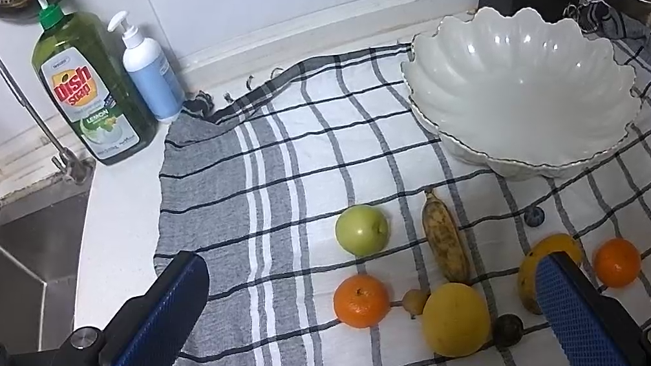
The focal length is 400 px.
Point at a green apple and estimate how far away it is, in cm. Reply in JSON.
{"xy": [363, 231], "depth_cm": 34.9}
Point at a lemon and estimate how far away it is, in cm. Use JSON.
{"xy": [457, 322], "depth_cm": 27.3}
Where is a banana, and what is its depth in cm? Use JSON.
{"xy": [439, 226], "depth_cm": 35.9}
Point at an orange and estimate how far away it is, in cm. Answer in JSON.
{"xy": [360, 299], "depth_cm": 30.7}
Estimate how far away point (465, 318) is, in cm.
27.3
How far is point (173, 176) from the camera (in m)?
0.47
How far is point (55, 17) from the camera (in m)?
0.37
